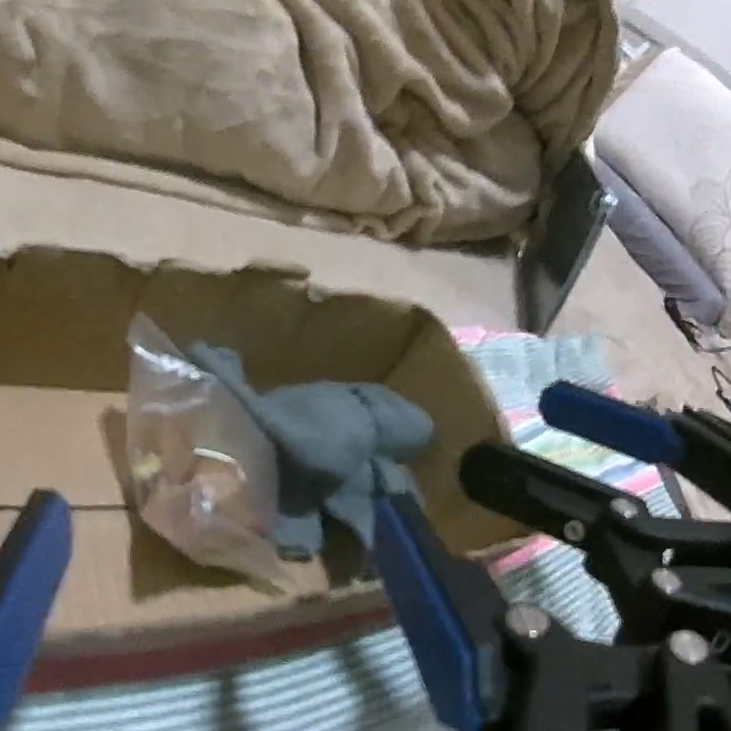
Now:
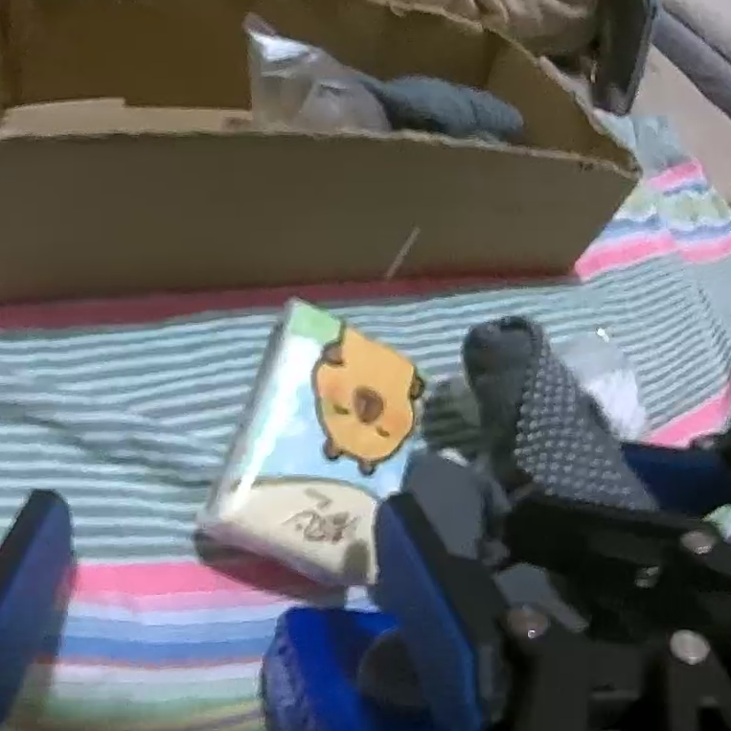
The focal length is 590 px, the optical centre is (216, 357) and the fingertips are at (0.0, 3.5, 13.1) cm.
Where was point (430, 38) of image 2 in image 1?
[348, 319]
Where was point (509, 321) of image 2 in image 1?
out of view
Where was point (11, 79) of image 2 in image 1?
out of view
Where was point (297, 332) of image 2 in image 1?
out of view
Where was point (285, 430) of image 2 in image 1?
out of view
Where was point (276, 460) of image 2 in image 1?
out of view
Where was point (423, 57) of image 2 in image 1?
[336, 342]
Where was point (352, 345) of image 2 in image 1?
out of view
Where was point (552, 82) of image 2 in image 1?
[473, 381]
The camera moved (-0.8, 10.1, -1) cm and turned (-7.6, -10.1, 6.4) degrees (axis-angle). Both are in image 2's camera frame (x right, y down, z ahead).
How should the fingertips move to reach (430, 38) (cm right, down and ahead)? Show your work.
Match in image 1: (348, 319)
Lens distortion: too large to triangulate
Estimated depth: about 24.9 cm
Right of the camera: about 10.7 cm
Down from the camera: about -15.9 cm
Offset = (right, down, depth) - fingertips = (10.7, -15.9, 24.9) - (0.0, 3.5, 13.1) = (10.7, -19.4, 11.8) cm
If I closed now, would that point be between the fingertips? no
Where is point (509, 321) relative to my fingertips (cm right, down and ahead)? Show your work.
Match in image 1: out of view, so can't triangulate
Estimated depth: about 14.9 cm
Right of the camera: about 8.1 cm
Down from the camera: about -1.0 cm
Offset = (right, down, depth) - fingertips = (8.1, -1.0, 14.9) - (0.0, 3.5, 13.1) = (8.1, -4.5, 1.8) cm
If I closed now, would that point be between the fingertips? no
